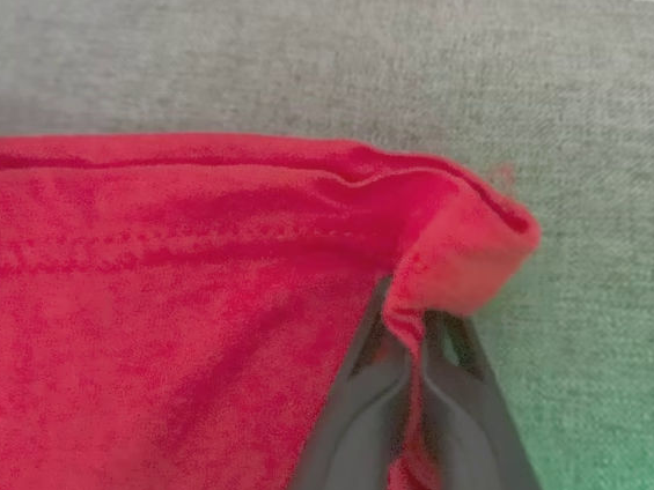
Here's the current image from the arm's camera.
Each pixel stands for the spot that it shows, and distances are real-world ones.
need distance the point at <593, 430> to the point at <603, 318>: Straight line: 0.7 in.
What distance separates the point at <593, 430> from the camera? 3.6 in from the camera.
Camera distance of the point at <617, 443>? It's roughly 3.5 in from the lens.
